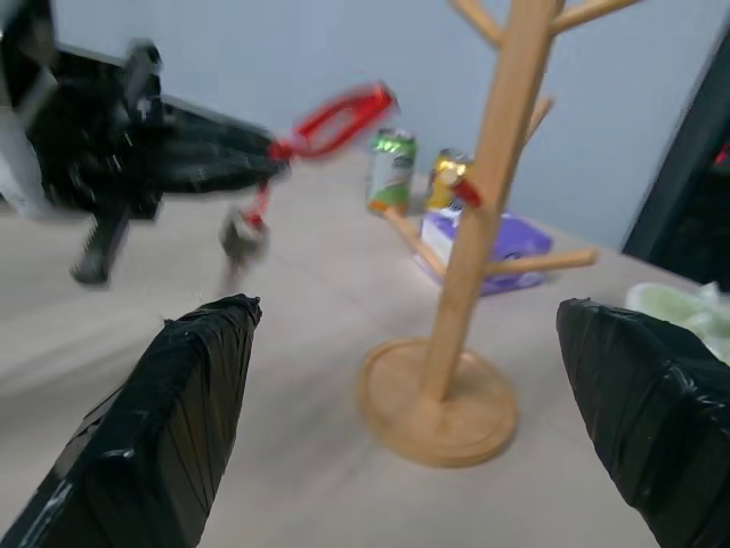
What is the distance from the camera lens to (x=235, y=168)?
19.5 cm

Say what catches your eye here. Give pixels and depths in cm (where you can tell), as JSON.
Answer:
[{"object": "small key", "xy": [240, 240]}, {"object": "stand", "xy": [483, 192], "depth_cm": 25.0}]

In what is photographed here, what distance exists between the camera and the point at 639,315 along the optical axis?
0.267 ft

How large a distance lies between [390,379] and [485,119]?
19.8 centimetres

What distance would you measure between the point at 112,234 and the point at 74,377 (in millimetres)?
188

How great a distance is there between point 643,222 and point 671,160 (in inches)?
4.32

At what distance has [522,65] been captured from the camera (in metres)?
0.223

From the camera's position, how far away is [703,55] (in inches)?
24.54

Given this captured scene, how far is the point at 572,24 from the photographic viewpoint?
0.210 m

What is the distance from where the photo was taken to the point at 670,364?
67 mm

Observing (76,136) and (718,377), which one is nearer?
(718,377)

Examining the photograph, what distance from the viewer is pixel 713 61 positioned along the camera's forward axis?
2.203 feet

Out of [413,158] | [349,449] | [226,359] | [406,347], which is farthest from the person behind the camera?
[413,158]

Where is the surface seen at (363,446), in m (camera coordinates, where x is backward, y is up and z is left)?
(-0.304, -0.119, -0.004)

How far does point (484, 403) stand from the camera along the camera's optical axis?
33.3cm

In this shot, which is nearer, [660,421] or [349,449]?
[660,421]

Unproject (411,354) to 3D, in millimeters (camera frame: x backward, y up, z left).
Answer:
(-368, -67, -44)

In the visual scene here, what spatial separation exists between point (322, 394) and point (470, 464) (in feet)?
0.381
